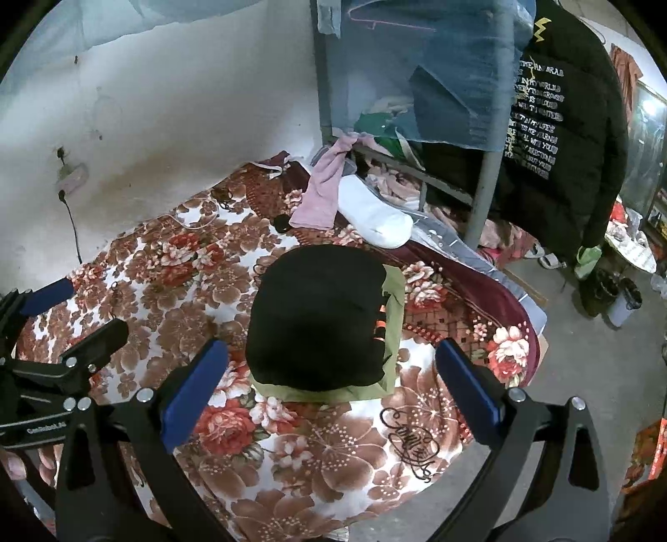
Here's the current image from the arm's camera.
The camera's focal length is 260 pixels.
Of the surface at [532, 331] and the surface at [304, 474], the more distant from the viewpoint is the surface at [532, 331].
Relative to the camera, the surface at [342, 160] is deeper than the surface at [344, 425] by 0.551 m.
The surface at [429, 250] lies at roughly 0.698 m from the camera.
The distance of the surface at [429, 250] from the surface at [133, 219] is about 1.213 m.
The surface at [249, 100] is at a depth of 0.874 m.
